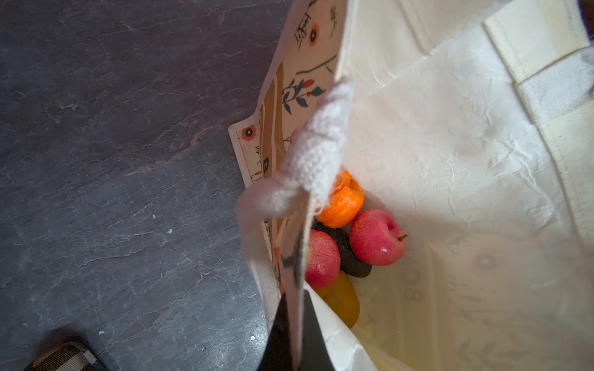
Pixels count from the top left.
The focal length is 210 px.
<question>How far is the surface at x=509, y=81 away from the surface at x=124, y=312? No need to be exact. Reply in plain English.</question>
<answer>Somewhere around 46 cm.</answer>
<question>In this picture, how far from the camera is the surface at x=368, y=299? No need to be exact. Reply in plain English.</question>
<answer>Approximately 29 cm.</answer>
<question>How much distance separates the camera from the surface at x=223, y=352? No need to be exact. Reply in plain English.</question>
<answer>Depth: 29 cm.</answer>
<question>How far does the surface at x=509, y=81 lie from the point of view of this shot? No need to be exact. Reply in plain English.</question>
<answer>Maybe 16 cm.</answer>
